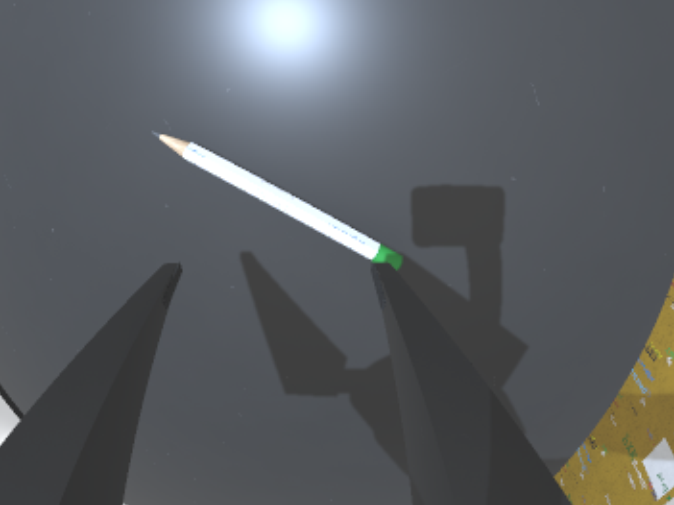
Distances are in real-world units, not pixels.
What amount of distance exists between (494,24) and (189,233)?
178 millimetres

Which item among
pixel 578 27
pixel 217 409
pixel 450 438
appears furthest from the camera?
pixel 217 409

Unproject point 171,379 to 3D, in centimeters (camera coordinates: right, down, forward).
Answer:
(-12.4, 10.2, 21.6)

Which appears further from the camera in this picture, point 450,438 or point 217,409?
point 217,409

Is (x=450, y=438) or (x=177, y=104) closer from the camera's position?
(x=450, y=438)

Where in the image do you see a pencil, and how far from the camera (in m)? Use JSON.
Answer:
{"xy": [283, 200], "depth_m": 0.136}

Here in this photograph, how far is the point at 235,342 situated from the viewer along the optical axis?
0.19 metres

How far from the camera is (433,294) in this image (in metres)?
0.16

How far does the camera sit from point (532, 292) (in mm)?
159

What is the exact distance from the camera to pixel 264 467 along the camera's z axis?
269 millimetres

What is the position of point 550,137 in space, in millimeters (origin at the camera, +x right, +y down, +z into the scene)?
(101, -50, 123)

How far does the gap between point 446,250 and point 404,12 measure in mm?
108

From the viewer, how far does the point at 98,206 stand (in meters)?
0.15

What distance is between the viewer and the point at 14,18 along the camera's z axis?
0.09m

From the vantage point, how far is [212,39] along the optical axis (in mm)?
112

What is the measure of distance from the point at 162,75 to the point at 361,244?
0.403 ft

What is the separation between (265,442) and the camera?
0.796 feet

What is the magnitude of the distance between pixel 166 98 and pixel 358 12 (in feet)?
0.32
